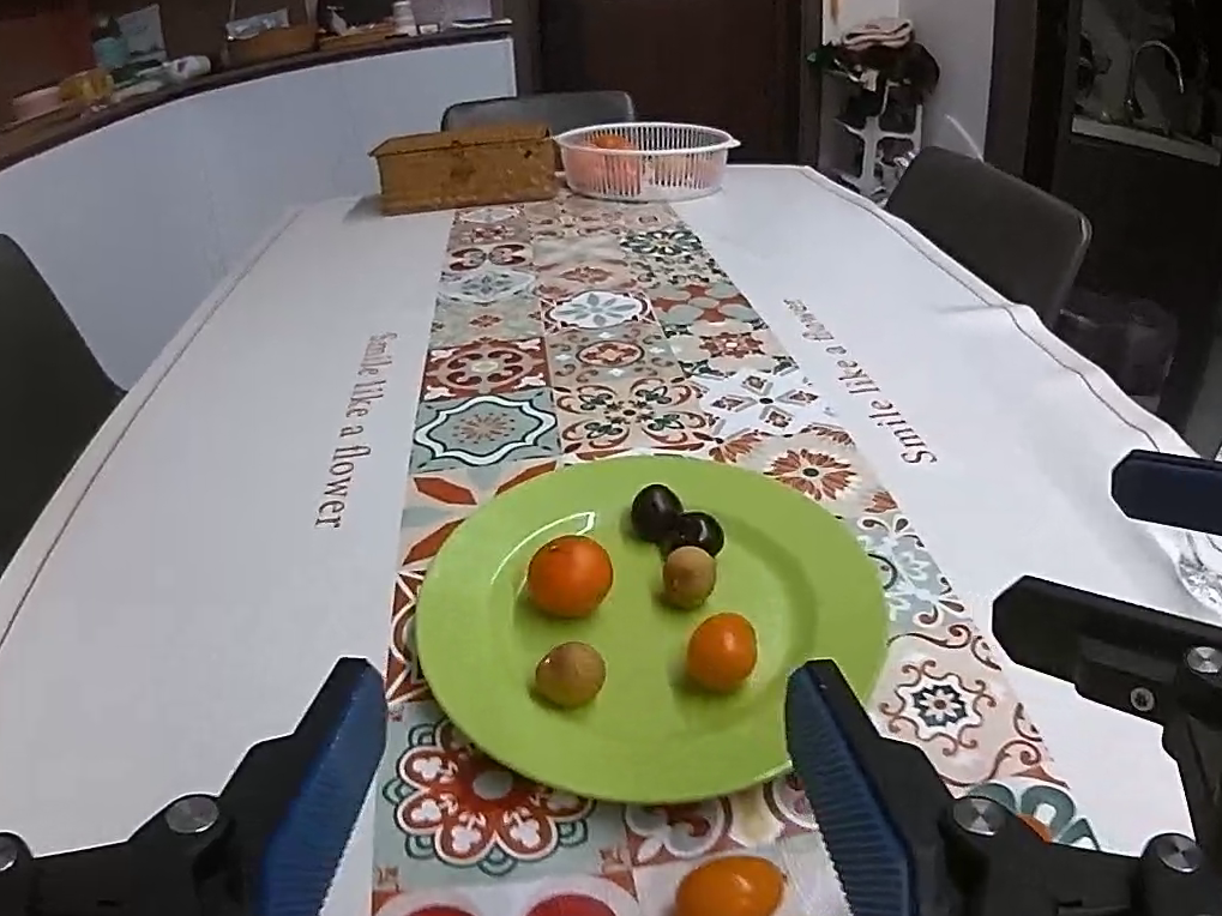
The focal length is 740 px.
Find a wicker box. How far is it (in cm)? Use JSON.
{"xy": [470, 167], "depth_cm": 95.7}
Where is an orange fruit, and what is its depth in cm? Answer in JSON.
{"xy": [570, 573], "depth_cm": 33.2}
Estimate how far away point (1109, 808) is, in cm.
23.5
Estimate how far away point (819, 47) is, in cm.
192.6
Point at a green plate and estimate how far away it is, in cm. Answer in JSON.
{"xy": [650, 741], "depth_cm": 28.5}
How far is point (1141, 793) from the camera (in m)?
0.237
